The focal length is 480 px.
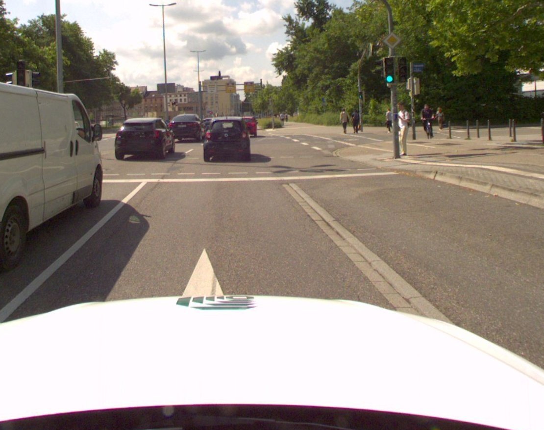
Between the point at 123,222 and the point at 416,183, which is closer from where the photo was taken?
the point at 123,222

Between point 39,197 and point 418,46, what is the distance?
36425 mm

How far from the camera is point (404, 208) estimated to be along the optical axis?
7.73 meters

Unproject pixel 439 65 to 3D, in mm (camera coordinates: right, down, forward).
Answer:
(14461, -12911, 42164)

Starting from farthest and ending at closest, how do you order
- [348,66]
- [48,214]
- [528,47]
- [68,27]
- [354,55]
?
[68,27]
[348,66]
[354,55]
[528,47]
[48,214]

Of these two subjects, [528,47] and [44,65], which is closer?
[528,47]

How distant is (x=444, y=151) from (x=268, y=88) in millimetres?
46924

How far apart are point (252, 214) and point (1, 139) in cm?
415

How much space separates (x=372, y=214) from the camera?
24.6 ft

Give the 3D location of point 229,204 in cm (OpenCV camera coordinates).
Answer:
(-79, -20, 847)

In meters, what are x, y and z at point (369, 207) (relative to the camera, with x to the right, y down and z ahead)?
(1.50, -0.16, 7.94)

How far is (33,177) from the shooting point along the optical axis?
5171 millimetres

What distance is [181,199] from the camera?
901 cm

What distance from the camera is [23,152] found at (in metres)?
4.77

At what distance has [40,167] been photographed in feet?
17.6

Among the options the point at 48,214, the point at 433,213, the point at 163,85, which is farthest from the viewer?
the point at 163,85

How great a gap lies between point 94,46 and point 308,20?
3395cm

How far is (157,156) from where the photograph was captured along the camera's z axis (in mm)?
16817

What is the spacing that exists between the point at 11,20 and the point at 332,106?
35.2 metres

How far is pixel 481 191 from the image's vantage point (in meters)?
8.93

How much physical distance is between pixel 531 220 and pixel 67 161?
6192 mm

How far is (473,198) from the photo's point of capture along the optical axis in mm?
8357

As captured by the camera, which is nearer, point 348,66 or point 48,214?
point 48,214
